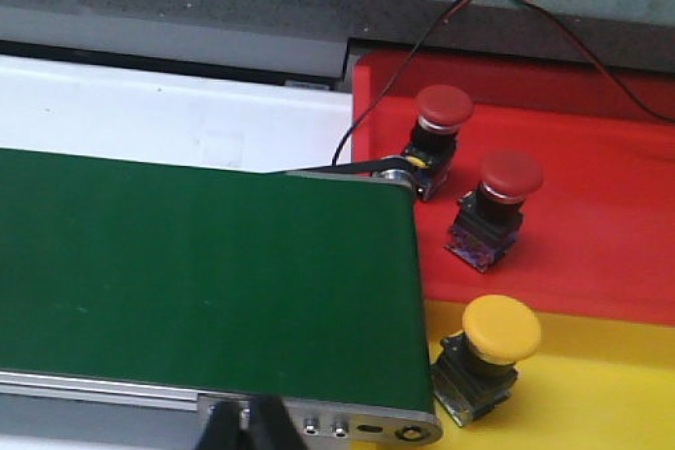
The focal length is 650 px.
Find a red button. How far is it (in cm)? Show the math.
Pixel: (510, 174)
Edges: (481, 177), (542, 177)
Span in pixels = 542 − 481 = 61 px
Real span ≈ 3.4 cm
Depth = focal length × real span ÷ span in pixels = 650 × 3.4 ÷ 61 = 36.2 cm
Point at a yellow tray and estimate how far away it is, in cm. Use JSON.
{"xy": [585, 426], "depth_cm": 37.0}
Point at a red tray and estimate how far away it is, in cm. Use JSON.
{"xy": [593, 252], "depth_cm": 45.2}
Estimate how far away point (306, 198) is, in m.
0.382
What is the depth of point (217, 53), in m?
0.560
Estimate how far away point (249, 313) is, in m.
0.330
